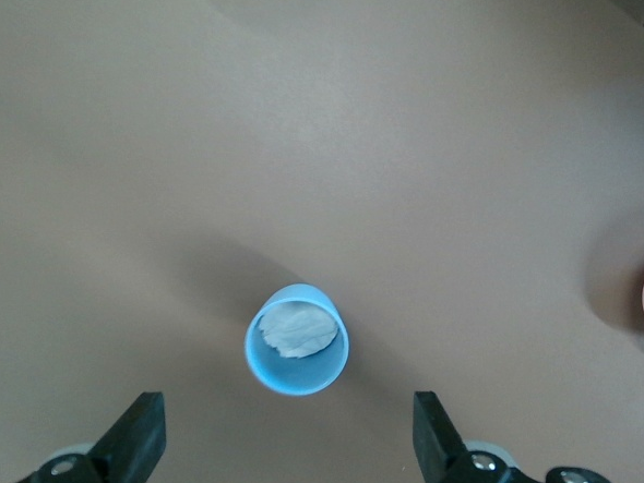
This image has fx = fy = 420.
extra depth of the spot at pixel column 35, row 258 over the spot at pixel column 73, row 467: 31.0 centimetres
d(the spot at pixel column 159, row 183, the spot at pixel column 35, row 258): 14.7 centimetres
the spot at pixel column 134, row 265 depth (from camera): 41.7 centimetres
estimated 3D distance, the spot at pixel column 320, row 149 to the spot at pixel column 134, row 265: 21.6 centimetres
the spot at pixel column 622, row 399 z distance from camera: 44.6 centimetres
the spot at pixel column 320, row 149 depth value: 40.8 centimetres
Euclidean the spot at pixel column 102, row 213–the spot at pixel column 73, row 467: 35.3 centimetres
